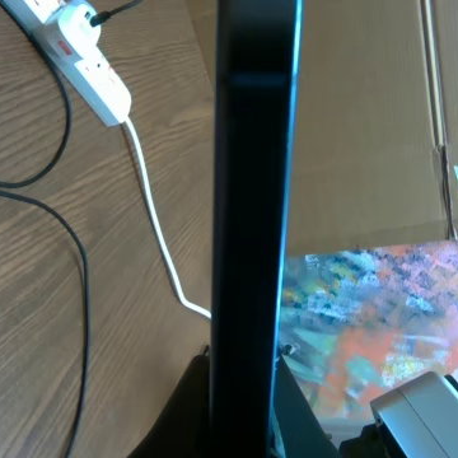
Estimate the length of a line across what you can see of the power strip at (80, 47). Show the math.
Real span ~ 6.3 cm
Edge pixels: (58, 66), (100, 31)
Apparent span = sqrt((100 - 58)**2 + (66 - 31)**2) = 55 px
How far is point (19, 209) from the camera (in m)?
0.412
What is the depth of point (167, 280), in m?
0.644
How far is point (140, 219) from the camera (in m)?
0.601
